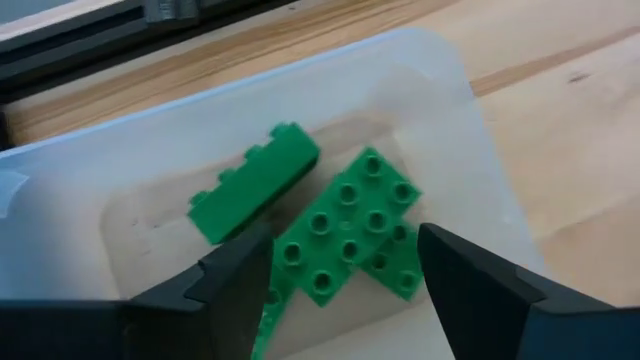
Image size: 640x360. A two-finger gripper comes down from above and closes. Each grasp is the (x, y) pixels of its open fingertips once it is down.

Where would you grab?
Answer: [[299, 185], [380, 263]]

